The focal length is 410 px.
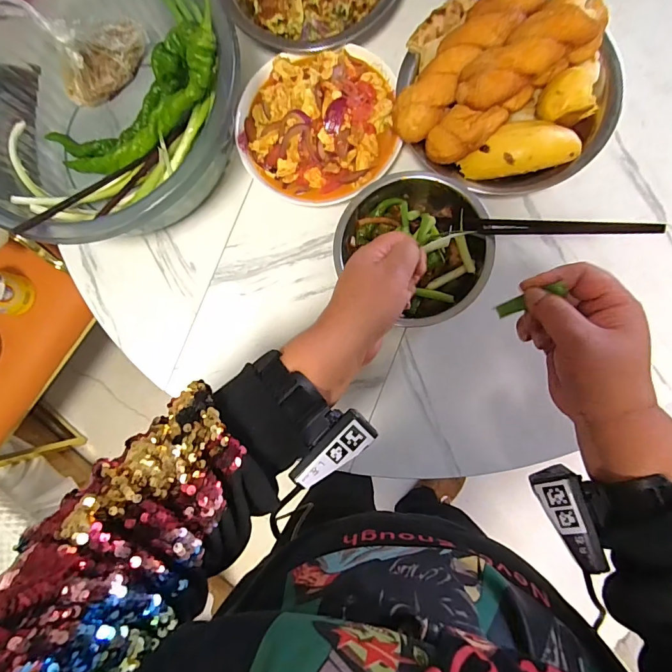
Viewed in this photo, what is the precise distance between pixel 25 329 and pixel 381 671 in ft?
3.510

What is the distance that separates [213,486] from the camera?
10.00 inches

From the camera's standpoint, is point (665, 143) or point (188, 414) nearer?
point (188, 414)

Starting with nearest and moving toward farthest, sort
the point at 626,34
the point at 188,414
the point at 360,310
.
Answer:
the point at 188,414 → the point at 360,310 → the point at 626,34

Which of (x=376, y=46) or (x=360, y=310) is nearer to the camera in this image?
(x=360, y=310)

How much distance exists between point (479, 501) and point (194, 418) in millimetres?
1058

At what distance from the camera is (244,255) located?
1.724ft

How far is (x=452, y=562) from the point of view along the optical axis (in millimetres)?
278

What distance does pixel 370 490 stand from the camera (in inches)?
39.10

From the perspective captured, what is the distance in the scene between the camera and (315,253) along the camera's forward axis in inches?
20.30

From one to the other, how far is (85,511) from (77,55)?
547 mm

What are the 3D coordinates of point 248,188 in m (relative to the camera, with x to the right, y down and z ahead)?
(-0.111, -0.188, 0.528)

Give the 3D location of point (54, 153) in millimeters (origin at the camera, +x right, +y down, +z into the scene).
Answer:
(-378, -245, 555)

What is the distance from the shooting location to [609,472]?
0.287m

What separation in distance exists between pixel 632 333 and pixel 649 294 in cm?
24.1

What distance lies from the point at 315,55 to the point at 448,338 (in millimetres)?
379

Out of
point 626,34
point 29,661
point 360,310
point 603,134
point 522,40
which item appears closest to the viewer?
point 29,661

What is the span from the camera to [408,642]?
0.648ft

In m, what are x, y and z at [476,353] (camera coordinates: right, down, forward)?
(0.163, 0.020, 0.480)

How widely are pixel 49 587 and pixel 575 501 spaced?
32.4 cm

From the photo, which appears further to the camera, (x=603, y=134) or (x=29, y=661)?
(x=603, y=134)

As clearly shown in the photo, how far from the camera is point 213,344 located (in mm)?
516

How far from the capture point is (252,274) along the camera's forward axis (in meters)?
0.524
